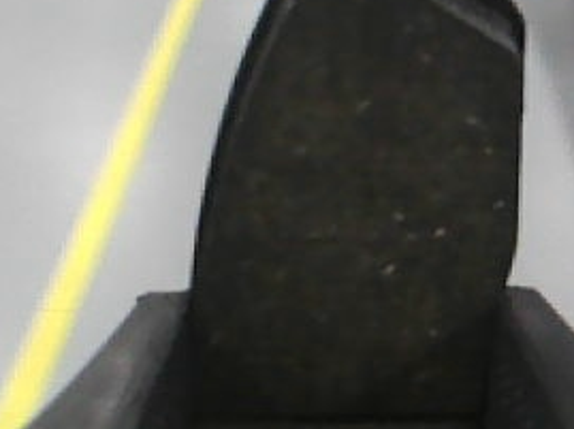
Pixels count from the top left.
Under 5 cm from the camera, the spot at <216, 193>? no
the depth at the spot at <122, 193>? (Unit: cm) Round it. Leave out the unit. 213
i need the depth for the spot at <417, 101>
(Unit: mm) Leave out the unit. 117
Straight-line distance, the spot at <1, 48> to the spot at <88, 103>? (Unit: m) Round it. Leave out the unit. 0.39
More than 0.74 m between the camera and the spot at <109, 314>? yes
